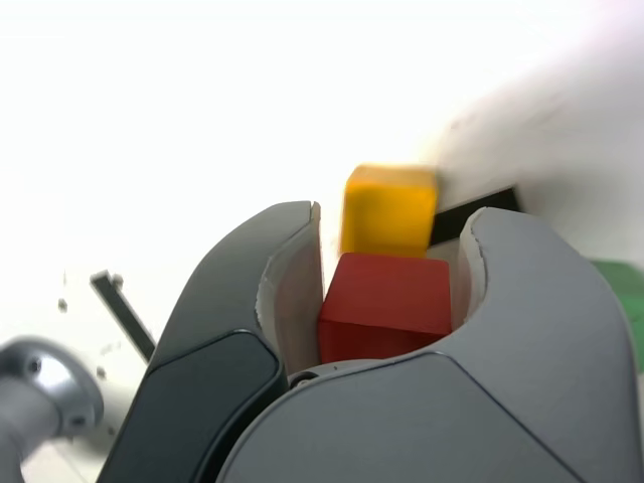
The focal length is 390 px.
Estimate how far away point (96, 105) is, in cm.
23.3
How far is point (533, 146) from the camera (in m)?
0.189
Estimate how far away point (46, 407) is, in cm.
31.6
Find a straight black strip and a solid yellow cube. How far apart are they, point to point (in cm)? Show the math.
Straight black strip: at (117, 304), depth ≈ 29.3 cm
Solid yellow cube: at (389, 201), depth ≈ 17.4 cm
Gap in the image plane ≈ 19.4 cm
Depth gap = 29.3 − 17.4 = 11.9 cm
Total distance = √(gap in the image plane² + depth gap²) = √(19.4² + 11.9²) = 22.8 cm
